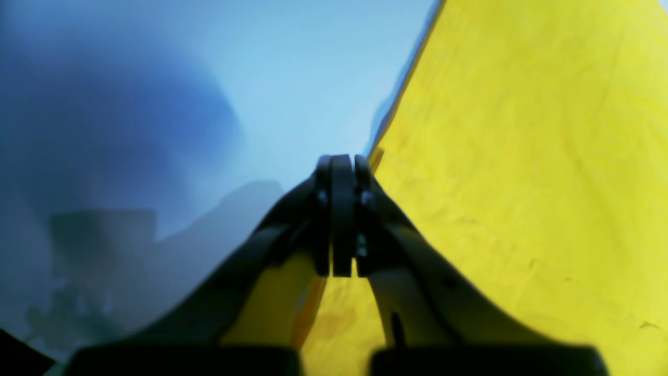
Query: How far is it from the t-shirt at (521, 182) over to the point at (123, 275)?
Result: 25.6 cm.
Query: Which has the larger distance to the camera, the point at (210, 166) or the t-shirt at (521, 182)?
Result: The t-shirt at (521, 182).
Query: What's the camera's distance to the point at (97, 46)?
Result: 16.2 cm.
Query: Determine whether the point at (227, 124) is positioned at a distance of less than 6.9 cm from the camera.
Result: No.
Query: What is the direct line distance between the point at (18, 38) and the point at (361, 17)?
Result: 20.1 cm.
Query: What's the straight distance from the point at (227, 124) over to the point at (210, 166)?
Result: 2.7 cm.
